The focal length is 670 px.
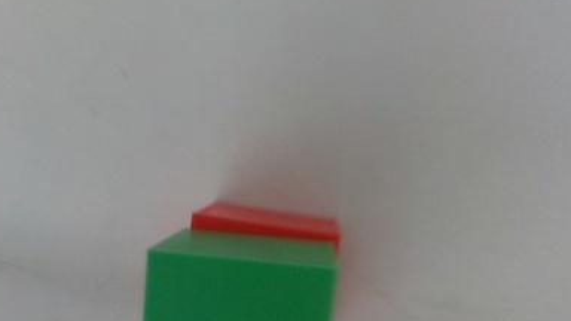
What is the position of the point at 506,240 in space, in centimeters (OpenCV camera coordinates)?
(8.0, 2.9, 25.5)

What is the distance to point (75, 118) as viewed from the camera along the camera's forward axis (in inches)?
10.04

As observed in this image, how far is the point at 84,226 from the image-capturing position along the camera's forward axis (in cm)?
25.7

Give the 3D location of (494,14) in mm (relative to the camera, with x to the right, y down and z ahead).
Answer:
(73, -51, 251)

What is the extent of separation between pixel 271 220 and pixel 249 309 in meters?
0.083

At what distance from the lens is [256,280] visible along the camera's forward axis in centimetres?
15.9

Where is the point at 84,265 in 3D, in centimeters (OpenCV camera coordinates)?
(-7.9, 4.1, 25.7)

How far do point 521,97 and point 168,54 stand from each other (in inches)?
5.04

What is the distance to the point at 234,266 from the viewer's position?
0.522 feet

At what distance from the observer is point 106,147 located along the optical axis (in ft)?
0.838

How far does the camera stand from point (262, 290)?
159 millimetres

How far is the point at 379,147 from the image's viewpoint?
254 millimetres

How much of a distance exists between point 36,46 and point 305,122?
107mm

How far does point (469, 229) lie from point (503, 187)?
0.019 meters

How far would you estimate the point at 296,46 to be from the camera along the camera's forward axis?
253mm

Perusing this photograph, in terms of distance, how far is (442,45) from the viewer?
0.252 m

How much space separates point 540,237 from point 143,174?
0.485ft

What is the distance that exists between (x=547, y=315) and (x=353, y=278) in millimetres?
71
